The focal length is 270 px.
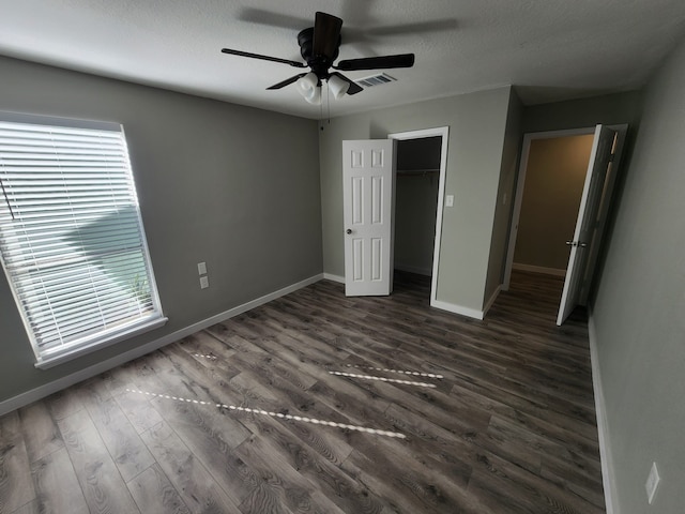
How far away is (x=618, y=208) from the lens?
273cm

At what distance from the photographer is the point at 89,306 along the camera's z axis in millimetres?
2301

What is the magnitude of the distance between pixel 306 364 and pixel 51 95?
282 centimetres

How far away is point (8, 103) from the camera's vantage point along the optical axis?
5.92 ft

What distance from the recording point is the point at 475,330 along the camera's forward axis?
291 cm

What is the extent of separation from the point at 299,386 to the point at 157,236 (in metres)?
1.93

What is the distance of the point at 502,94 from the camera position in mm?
2564

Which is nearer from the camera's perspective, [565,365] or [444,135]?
[565,365]

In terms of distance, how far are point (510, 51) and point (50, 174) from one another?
3.41 meters

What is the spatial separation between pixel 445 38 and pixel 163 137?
248 cm

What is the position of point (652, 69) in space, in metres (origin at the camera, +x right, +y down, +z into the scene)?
(2.43, -1.47, 2.12)

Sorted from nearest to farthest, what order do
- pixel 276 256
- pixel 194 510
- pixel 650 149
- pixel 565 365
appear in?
pixel 194 510
pixel 650 149
pixel 565 365
pixel 276 256

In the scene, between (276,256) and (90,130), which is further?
(276,256)

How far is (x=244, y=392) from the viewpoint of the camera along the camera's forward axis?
2.13 m

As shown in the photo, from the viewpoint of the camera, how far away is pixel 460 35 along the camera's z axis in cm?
164

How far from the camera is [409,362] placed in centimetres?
244

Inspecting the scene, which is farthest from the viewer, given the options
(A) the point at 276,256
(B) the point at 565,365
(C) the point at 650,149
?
(A) the point at 276,256

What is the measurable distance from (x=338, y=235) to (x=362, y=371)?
2.33 meters

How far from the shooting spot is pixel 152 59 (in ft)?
6.21

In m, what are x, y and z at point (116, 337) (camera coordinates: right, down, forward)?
(-2.02, 0.72, 2.41)

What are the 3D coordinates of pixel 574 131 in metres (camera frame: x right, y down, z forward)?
(2.61, -1.42, 3.05)

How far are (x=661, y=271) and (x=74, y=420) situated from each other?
3.64 metres

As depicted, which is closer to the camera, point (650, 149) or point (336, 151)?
point (650, 149)
